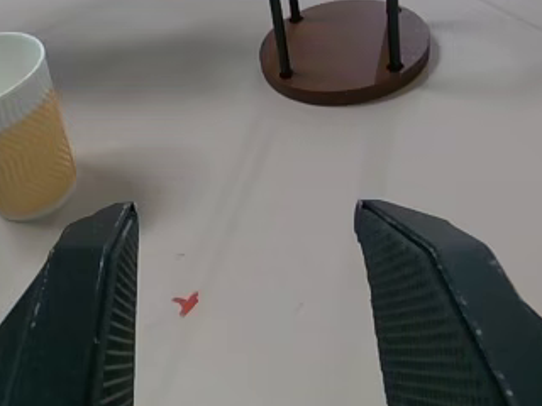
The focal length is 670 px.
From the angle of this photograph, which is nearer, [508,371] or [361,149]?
[508,371]

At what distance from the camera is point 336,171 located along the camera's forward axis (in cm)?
35.0

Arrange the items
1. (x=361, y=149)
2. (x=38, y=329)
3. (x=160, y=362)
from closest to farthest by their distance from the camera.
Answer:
(x=38, y=329), (x=160, y=362), (x=361, y=149)

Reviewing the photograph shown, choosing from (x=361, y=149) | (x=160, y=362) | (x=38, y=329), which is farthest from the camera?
(x=361, y=149)

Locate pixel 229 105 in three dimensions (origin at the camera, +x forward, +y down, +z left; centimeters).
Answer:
(40.1, -5.9, 2.5)

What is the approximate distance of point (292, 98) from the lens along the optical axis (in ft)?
1.305

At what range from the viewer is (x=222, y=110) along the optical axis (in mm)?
400

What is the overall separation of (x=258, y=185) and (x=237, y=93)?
0.270 feet

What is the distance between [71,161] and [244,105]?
0.354 feet

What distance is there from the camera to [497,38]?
0.411 m

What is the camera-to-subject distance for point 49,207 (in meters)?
0.355

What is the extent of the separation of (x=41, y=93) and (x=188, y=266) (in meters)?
0.110

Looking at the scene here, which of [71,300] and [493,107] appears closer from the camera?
[71,300]

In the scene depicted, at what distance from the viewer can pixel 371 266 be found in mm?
101

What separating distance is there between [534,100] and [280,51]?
140 millimetres

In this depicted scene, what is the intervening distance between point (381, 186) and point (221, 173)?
0.275 ft

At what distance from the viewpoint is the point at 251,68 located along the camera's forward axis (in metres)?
0.426

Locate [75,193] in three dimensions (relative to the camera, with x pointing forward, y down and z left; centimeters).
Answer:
(36.5, -0.5, 10.9)

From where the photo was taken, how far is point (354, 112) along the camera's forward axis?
0.381m

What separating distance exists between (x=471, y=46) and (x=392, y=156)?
0.348 ft

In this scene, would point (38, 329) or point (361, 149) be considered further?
point (361, 149)

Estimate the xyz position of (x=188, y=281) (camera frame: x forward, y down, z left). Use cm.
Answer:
(30.9, 3.6, 3.8)

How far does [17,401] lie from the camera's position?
6.0 cm
